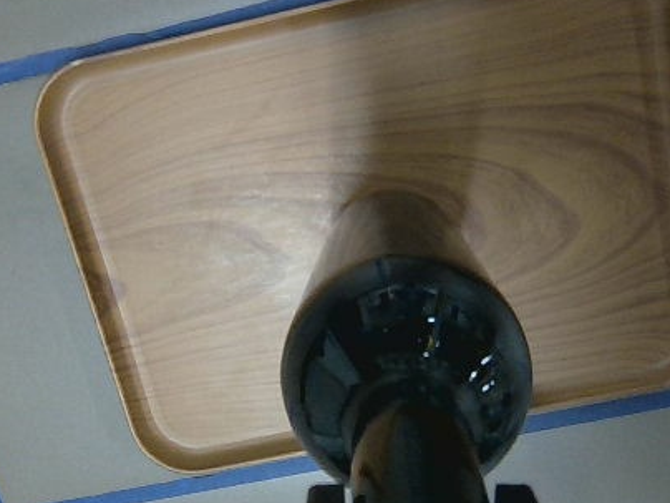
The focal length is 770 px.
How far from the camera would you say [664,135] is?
369 mm

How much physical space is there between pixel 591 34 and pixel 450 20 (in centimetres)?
6.7

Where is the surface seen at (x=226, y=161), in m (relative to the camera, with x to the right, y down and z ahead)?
(-0.054, -0.045, 0.384)

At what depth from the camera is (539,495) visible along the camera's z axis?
0.426m

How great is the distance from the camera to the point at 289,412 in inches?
8.76

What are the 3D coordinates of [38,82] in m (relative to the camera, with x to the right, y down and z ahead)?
(-0.144, -0.083, 0.380)

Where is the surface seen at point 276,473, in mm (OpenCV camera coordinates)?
(-33, 124, 431)

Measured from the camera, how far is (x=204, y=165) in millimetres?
385

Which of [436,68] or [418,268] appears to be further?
[436,68]

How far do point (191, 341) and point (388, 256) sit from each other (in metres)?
0.210

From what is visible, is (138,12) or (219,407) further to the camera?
(219,407)

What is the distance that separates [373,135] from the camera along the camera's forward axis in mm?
377

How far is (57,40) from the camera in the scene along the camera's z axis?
1.229ft

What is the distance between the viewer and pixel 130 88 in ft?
1.236

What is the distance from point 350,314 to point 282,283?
189 millimetres

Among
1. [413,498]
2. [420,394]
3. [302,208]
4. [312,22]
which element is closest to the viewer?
[413,498]

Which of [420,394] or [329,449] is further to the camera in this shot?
[329,449]

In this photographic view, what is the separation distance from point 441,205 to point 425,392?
20.6cm

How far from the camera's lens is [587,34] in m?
0.358

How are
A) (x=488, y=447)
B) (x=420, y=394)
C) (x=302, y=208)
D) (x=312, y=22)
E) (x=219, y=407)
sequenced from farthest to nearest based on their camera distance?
(x=219, y=407)
(x=302, y=208)
(x=312, y=22)
(x=488, y=447)
(x=420, y=394)

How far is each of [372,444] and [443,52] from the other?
24.3cm

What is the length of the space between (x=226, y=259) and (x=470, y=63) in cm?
15.6

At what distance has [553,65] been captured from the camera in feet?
1.190
